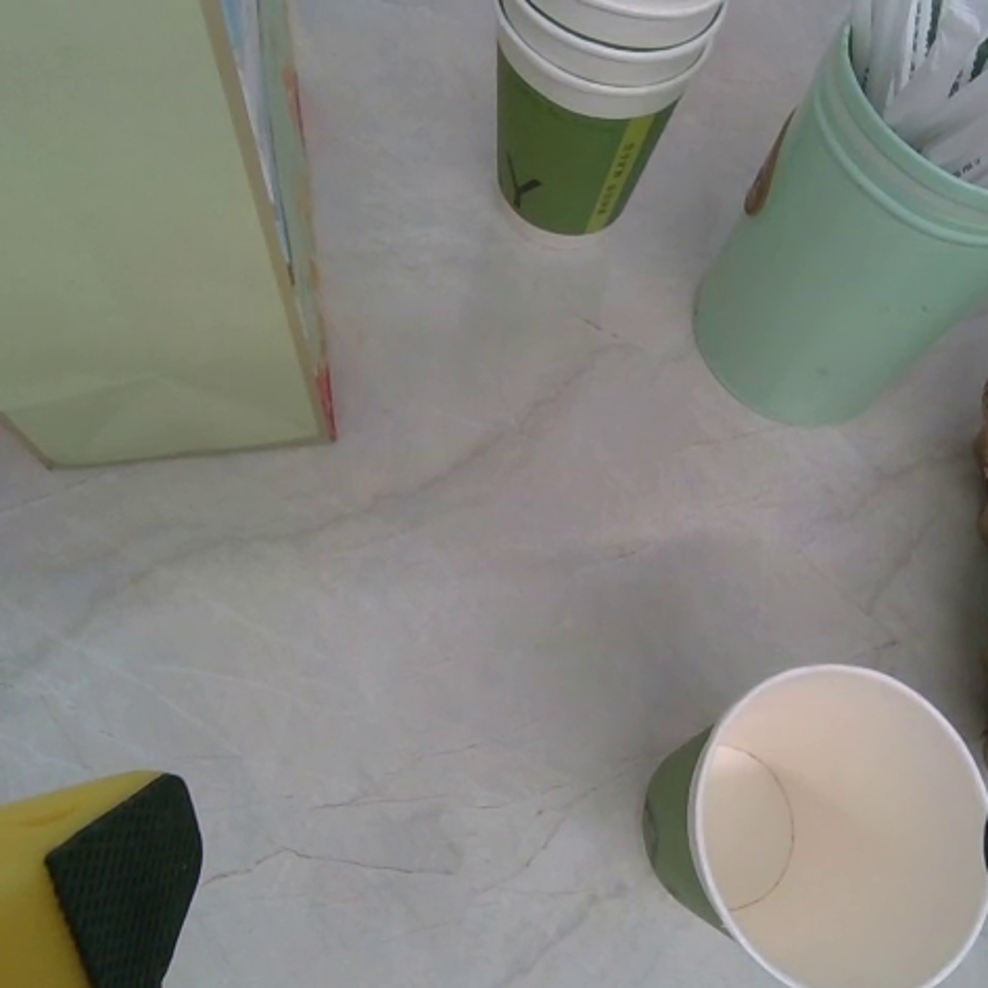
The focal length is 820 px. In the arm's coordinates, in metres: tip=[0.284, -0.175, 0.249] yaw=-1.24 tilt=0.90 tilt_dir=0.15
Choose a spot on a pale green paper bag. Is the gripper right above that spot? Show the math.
Pale green paper bag: pixel (118, 228)
Spot straight below the gripper: (450, 853)
Gap right in the image ≈ -0.104 m
Gap up in the image ≈ 0.145 m
Image right, in the arm's axes = (cos(yaw), sin(yaw)) = (cos(-1.24), sin(-1.24)) = (0.325, -0.946)
Image up, in the arm's axes = (-sin(yaw), cos(yaw)) = (0.946, 0.325)
Move = gap right × image right + gap up × image up = -0.104 × (0.325, -0.946) + 0.145 × (0.946, 0.325) = (0.103, 0.146) m
Goal = tip + move = (0.284, -0.175) + (0.103, 0.146) = (0.387, -0.029) m
Length of the move = √(0.103² + 0.146²) = 0.179 m
Lined up (within 0.02 m)? 0.179 ≥ 0.02, so no
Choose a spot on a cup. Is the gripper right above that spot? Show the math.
Cup: pixel (869, 836)
Spot straight below the gripper: (450, 853)
Gap right in the image ≈ 0.138 m
Gap up in the image ≈ 0.003 m
Image right, in the arm's axes = (cos(yaw), sin(yaw)) = (cos(-1.24), sin(-1.24)) = (0.325, -0.946)
Image up, in the arm's axes = (-sin(yaw), cos(yaw)) = (0.946, 0.325)
Move = gap right × image right + gap up × image up = 0.138 × (0.325, -0.946) + 0.003 × (0.946, 0.325) = (0.048, -0.130) m
Goal = tip + move = (0.284, -0.175) + (0.048, -0.130) = (0.332, -0.305) m
Length of the move = √(0.048² + (-0.130)²) = 0.139 m
Lined up (within 0.02 m)? 0.139 ≥ 0.02, so no
